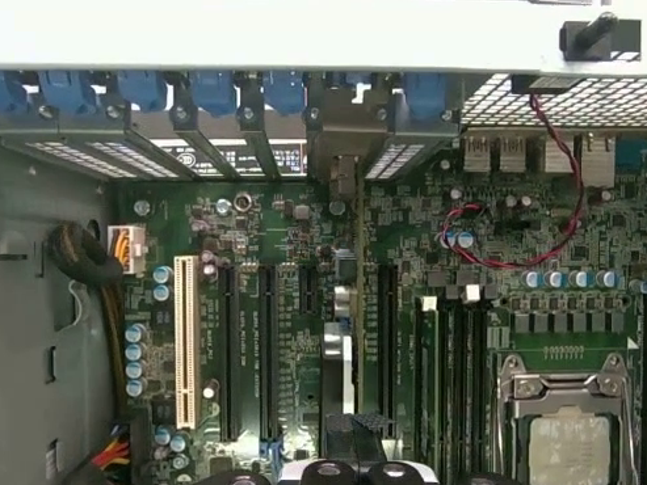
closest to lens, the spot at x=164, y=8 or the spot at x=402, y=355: the spot at x=164, y=8
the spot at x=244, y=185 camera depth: 27 cm
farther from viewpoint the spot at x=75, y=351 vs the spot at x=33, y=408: the spot at x=75, y=351
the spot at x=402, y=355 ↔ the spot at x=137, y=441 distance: 14 cm
